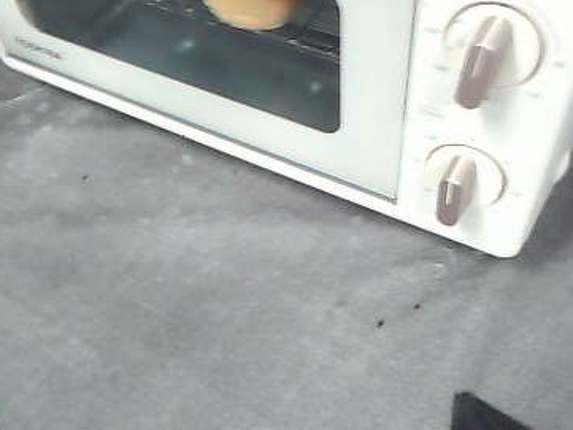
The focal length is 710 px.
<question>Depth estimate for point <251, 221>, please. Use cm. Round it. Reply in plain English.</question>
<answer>The camera sees point <251, 221> at a depth of 43cm.</answer>
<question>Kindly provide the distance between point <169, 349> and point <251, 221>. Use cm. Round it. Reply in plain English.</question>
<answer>Point <169, 349> and point <251, 221> are 10cm apart.</answer>
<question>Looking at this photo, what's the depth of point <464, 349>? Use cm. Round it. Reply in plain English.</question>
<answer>The camera sees point <464, 349> at a depth of 37cm.</answer>
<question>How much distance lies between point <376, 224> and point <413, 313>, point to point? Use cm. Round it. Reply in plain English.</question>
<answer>The Euclidean distance from point <376, 224> to point <413, 313> measures 6cm.</answer>
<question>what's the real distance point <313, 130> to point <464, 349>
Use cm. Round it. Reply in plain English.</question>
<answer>The distance from point <313, 130> to point <464, 349> is 14cm.</answer>
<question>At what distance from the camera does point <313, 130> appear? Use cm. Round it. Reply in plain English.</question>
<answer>Seen from the camera, point <313, 130> lies at a depth of 39cm.</answer>
